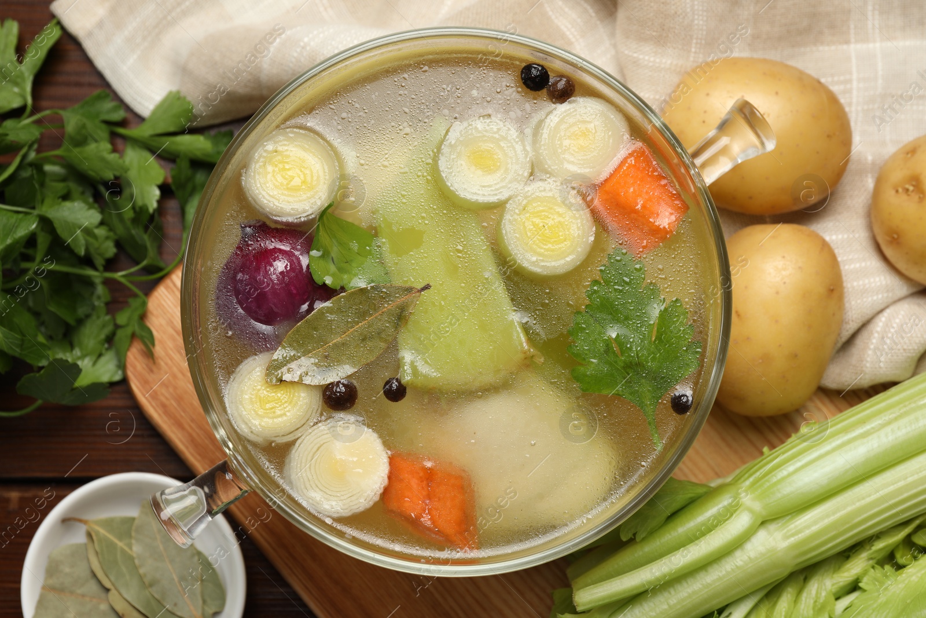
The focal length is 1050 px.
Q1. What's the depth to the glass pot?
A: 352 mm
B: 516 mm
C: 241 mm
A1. A

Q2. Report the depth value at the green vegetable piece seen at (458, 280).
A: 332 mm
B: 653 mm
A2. A

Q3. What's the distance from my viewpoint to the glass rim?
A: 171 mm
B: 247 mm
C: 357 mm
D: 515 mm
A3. C

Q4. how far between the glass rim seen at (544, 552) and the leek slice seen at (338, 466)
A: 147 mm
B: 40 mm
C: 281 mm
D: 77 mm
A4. D

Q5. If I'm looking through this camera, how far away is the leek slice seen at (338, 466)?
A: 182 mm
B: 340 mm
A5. B

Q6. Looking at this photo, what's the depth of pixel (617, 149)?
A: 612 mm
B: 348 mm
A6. B

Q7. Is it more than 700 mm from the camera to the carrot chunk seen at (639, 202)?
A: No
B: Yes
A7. A

